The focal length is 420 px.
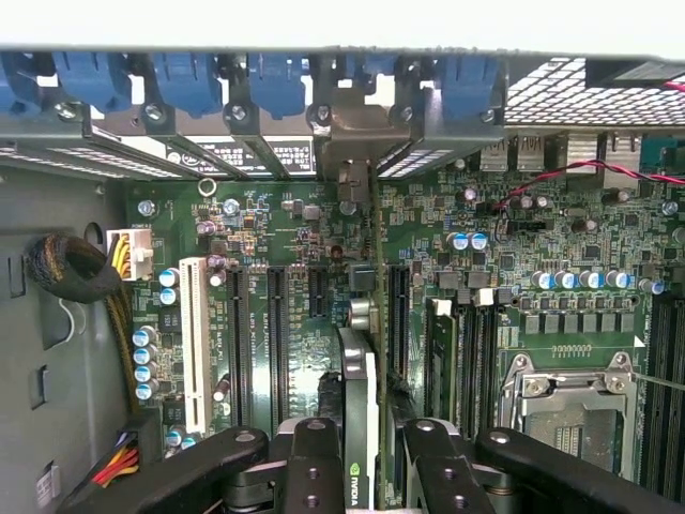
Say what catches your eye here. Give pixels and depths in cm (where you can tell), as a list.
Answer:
- gpu (359, 401)
- processor socket (567, 396): 22.5 cm

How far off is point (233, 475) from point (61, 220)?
13.9cm

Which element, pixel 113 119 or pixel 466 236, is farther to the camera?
pixel 466 236

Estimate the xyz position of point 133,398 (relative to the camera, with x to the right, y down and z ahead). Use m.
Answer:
(-0.108, 0.071, 0.216)

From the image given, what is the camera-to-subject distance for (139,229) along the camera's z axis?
0.20 meters

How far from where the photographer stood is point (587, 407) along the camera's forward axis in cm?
22.6

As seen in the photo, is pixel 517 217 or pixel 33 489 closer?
pixel 33 489

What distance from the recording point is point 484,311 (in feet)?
0.72

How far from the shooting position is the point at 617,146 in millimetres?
188

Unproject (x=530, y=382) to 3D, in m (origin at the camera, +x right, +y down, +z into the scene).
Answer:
(0.101, 0.064, 0.223)

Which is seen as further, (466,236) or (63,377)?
(466,236)

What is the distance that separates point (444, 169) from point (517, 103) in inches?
2.72

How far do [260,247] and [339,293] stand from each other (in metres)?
0.05

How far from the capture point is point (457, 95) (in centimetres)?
9.5

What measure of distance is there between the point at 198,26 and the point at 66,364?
0.543 ft

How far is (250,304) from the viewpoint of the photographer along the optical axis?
0.22m

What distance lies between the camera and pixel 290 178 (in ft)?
0.69

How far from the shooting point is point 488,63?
9.0cm
